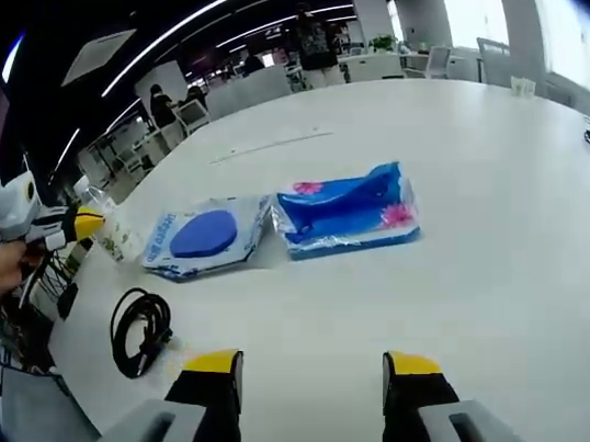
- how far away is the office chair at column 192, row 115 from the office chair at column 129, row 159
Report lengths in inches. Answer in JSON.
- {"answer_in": 95.8}
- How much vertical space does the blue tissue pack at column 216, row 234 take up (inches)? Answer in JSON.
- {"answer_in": 0.7}
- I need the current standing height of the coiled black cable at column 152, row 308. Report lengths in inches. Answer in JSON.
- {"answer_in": 0.7}
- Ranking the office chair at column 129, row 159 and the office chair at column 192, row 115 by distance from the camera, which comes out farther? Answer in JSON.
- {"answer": "office chair at column 129, row 159"}
